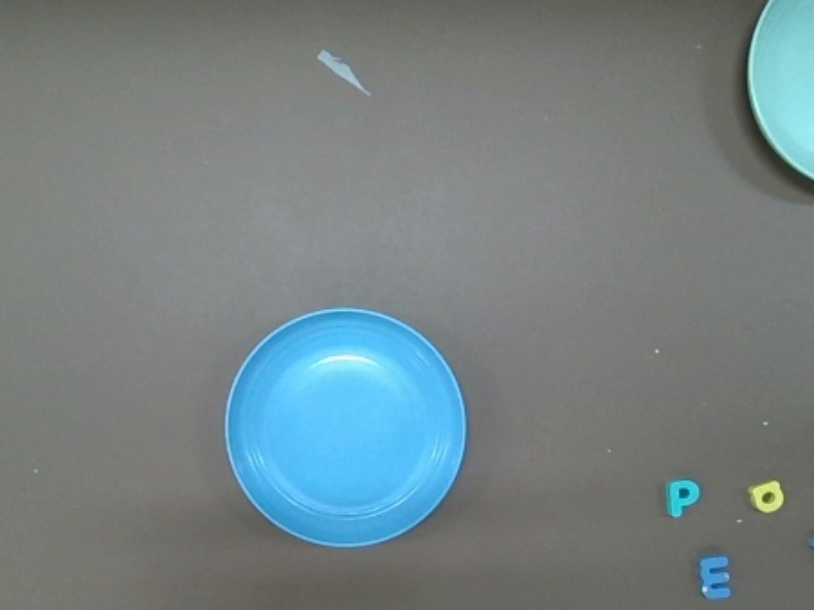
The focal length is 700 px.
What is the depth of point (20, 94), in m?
0.582
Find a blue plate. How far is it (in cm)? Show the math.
Position in the image: (344, 409)
Edges: (226, 427), (465, 427)
Size in the image = 465 − 226 = 239 px
Actual size ≈ 19.7 cm
Depth = focal length × actual size ÷ size in the image = 700 × 19.7 ÷ 239 = 57.7 cm
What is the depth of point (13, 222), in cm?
58.9
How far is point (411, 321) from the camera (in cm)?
59.1
